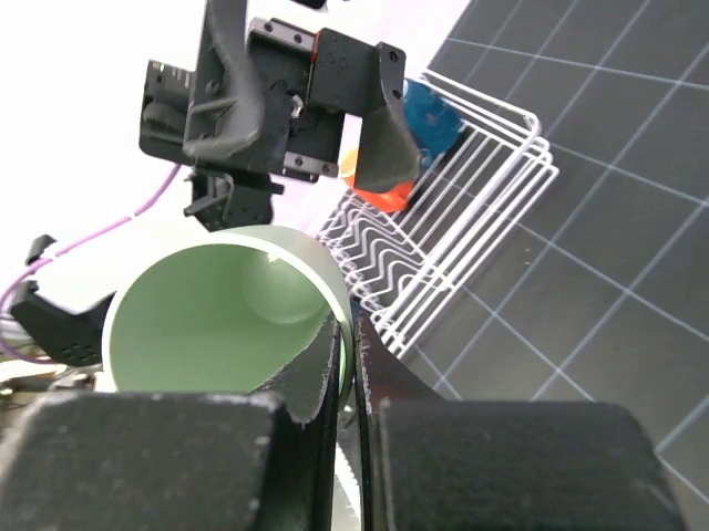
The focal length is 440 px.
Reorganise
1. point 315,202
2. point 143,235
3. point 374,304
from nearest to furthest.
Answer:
point 374,304 < point 143,235 < point 315,202

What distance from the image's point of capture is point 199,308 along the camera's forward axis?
175mm

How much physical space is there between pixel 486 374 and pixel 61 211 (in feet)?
2.308

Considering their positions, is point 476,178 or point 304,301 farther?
point 476,178

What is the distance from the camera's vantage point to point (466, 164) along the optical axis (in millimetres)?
653

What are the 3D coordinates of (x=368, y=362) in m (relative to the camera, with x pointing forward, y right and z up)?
(0.098, 0.003, -0.022)

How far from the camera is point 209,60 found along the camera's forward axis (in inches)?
9.79

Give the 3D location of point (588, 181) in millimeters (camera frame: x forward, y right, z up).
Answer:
(509, 275, 98)

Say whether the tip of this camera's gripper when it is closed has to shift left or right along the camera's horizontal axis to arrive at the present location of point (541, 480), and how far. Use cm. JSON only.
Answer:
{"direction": "right", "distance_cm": 1.6}

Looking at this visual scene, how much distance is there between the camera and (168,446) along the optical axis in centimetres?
3.2

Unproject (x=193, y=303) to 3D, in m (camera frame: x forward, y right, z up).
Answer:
(0.170, -0.064, -0.015)

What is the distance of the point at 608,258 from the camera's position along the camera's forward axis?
46.5cm

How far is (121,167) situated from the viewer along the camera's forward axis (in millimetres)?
710

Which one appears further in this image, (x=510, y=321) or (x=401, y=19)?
(x=401, y=19)

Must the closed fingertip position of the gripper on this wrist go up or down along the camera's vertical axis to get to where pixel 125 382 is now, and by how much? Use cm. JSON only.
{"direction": "down", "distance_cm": 1.9}

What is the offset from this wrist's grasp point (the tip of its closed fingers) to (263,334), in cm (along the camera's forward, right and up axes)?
(5.1, -4.0, -1.4)

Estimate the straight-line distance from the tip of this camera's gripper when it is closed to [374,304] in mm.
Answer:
542

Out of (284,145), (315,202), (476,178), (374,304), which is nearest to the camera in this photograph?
(284,145)

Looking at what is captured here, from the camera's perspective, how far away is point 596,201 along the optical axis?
0.494 metres

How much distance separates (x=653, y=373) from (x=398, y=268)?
0.372 meters

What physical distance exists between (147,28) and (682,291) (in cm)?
76.0

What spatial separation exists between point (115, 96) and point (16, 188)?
0.692 ft

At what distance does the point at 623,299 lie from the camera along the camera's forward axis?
0.442 metres

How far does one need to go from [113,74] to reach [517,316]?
0.671 m

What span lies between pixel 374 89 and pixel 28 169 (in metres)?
0.636

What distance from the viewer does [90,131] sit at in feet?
2.189

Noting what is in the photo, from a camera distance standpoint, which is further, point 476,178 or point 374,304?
point 374,304
